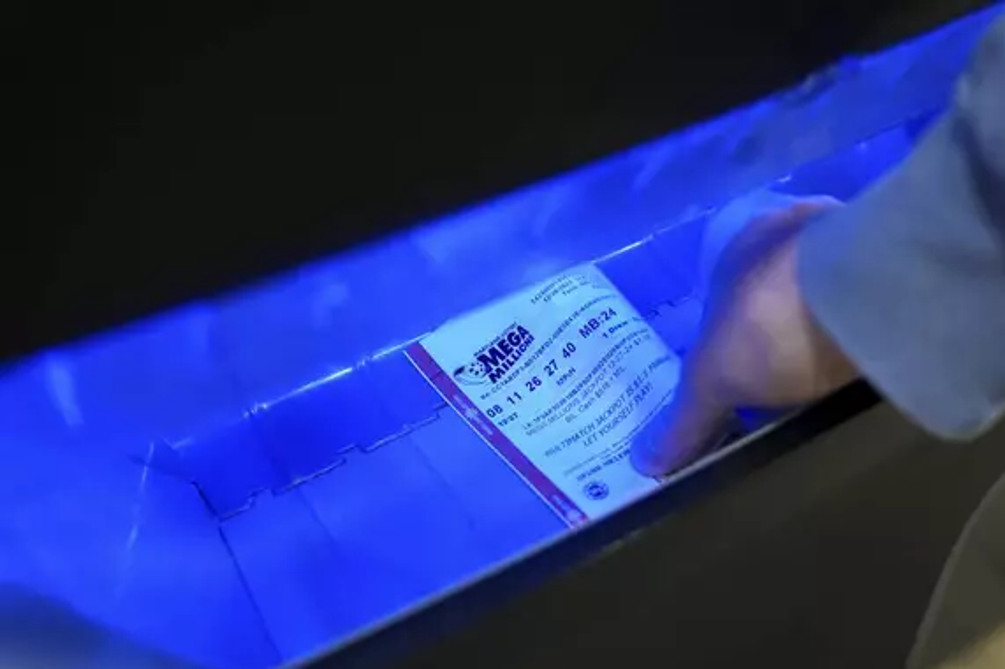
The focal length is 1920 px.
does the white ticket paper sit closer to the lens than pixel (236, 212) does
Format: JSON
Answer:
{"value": false}
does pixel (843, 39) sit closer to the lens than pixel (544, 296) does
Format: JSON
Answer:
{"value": true}
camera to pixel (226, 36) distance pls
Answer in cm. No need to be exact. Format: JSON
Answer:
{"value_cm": 50}
